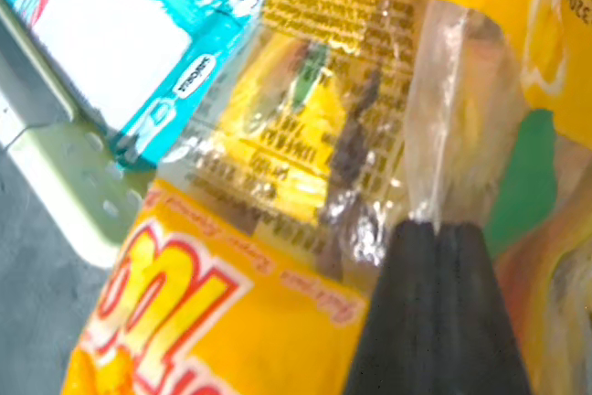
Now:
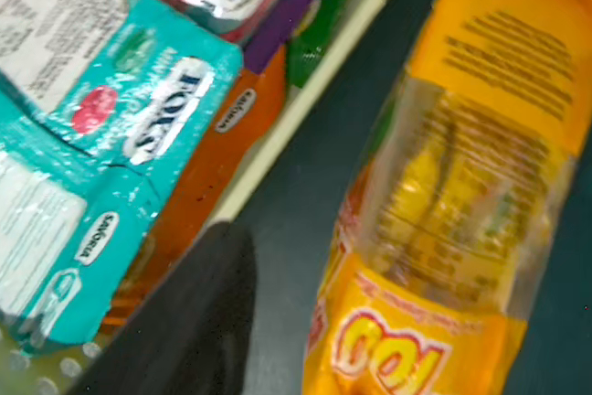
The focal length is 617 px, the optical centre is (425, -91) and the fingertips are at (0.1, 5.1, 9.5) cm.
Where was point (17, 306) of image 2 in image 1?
[119, 123]
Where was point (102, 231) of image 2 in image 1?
[199, 71]
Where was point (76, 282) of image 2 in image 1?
[171, 112]
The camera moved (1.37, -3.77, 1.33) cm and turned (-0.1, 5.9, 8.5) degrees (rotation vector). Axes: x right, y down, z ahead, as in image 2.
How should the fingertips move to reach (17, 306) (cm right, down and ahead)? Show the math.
Match in image 1: (119, 123)
Lens distortion: small, but non-square pixels can throw off triangulation
Depth ≈ 23.4 cm
Right of the camera ≈ -15.6 cm
Down from the camera ≈ 14.1 cm
From the fingertips = (right, down, depth) - fingertips = (-15.6, 14.1, 23.4) - (0.1, 5.1, 9.5) = (-15.7, 9.0, 13.9) cm
Between the fingers? no
